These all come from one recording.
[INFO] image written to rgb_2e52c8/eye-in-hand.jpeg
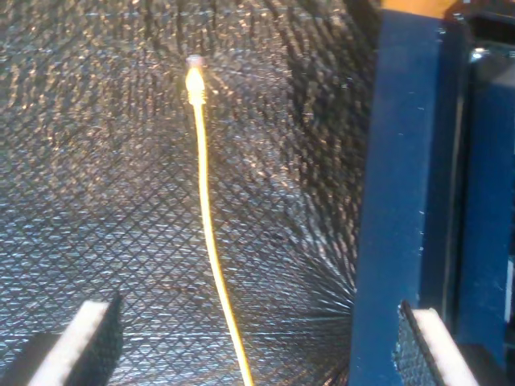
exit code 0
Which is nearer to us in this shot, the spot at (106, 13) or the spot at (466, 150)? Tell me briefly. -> That would be the spot at (106, 13).
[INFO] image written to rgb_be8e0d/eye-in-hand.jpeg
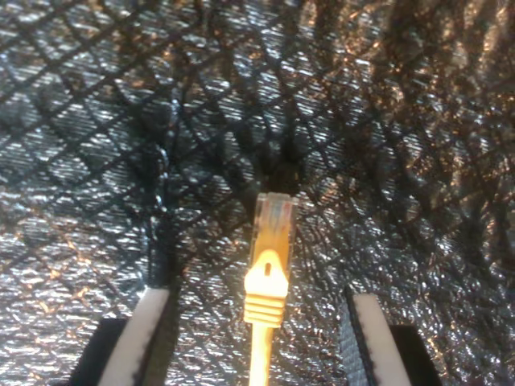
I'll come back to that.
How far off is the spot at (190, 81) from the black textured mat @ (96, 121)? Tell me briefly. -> ~25 mm
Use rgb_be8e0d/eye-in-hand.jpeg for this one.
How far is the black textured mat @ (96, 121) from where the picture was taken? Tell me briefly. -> It's 120 mm away.
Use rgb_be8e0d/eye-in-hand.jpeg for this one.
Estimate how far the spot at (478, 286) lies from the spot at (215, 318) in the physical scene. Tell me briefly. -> About 85 mm apart.
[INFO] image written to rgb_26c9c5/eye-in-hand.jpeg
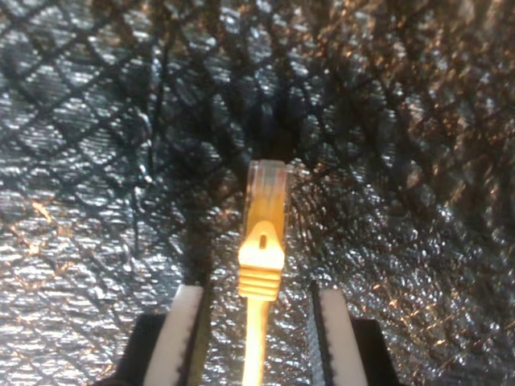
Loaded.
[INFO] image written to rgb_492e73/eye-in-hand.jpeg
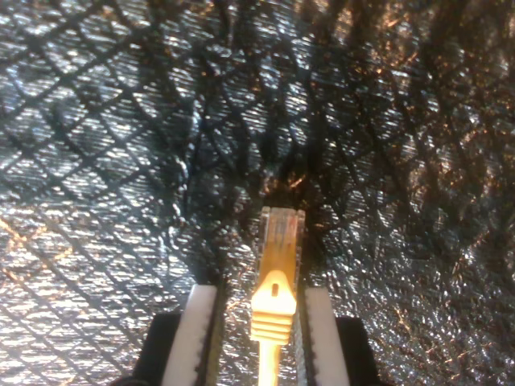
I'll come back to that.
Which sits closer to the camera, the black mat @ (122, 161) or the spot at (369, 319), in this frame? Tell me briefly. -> It's the black mat @ (122, 161).
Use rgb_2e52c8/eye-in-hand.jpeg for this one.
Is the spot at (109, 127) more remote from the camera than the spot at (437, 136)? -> no
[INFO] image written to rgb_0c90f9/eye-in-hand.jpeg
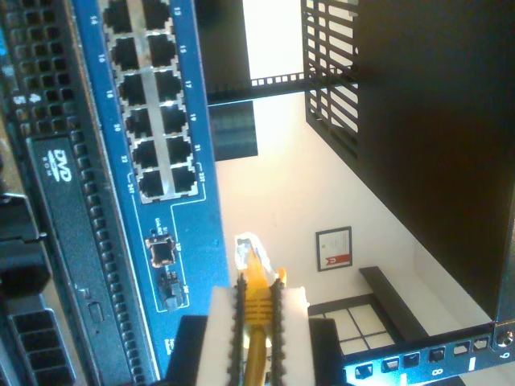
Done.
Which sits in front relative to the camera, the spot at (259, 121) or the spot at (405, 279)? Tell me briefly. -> The closer one is the spot at (259, 121).
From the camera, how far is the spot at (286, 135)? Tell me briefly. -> I'd say 3068 mm.
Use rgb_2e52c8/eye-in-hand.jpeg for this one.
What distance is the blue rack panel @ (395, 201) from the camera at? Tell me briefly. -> Its depth is about 461 mm.
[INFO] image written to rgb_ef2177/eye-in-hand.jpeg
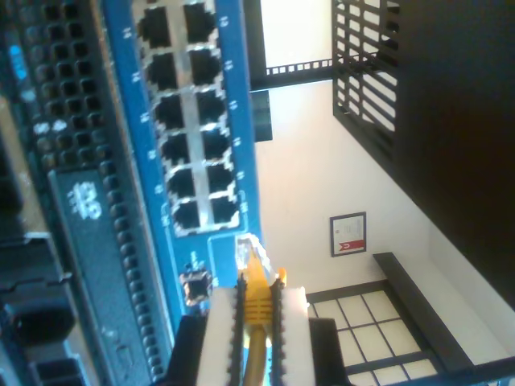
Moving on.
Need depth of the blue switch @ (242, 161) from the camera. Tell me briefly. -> The blue switch @ (242, 161) sits about 183 mm away.
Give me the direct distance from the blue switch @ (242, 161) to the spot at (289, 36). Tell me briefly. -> Close to 2720 mm.
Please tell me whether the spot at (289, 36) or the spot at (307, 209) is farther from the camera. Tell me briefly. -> The spot at (307, 209) sits farther back.
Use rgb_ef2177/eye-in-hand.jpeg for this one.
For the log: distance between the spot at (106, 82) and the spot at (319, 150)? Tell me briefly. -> approx 3069 mm
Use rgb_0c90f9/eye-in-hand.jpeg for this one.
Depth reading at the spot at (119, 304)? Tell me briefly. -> Looks like 224 mm.
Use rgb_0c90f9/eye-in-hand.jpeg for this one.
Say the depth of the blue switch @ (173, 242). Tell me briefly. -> About 228 mm.
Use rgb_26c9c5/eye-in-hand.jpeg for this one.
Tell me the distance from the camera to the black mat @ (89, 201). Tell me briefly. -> Looks like 123 mm.
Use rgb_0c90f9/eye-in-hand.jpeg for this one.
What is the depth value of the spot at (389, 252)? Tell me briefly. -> 3891 mm from the camera.
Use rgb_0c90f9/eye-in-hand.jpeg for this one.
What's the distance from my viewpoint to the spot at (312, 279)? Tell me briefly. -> 3837 mm, roughly.
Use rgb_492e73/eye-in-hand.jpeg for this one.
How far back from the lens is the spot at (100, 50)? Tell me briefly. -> About 102 mm.
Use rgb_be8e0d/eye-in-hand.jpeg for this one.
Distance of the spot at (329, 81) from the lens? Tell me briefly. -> The camera is 126 mm from the spot at (329, 81).
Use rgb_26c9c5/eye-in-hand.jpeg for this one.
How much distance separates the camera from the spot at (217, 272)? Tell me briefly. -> Roughly 142 mm from the viewpoint.
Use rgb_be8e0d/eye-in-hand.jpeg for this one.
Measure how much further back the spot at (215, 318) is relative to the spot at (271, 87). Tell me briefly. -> 27 mm more distance.
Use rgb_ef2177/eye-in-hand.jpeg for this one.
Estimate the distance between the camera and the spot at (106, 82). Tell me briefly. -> It's 153 mm away.
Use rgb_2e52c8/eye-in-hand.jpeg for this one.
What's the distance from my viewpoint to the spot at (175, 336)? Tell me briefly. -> I'd say 378 mm.
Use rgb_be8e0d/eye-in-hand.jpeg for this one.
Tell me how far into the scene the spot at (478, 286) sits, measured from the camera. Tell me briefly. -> 160 mm.
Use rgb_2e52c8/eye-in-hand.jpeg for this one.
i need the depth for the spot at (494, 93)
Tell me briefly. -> 450 mm.
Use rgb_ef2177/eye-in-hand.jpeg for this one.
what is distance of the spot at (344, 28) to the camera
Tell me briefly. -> The depth is 538 mm.
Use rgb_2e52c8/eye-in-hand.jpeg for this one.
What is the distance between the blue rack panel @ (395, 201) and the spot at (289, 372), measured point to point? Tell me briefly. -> It's about 183 mm.
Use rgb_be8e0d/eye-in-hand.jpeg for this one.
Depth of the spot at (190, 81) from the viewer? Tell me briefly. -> That's 120 mm.
